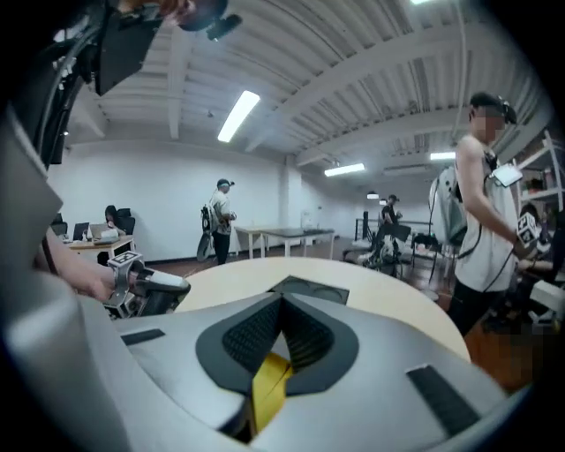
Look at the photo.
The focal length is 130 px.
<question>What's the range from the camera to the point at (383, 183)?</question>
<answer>around 4.72 m</answer>
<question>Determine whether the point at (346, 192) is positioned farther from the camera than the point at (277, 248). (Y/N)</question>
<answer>Y</answer>
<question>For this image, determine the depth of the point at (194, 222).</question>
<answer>around 2.64 m</answer>
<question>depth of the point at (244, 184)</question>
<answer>around 3.24 m</answer>
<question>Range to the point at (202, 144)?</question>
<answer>around 2.44 m</answer>
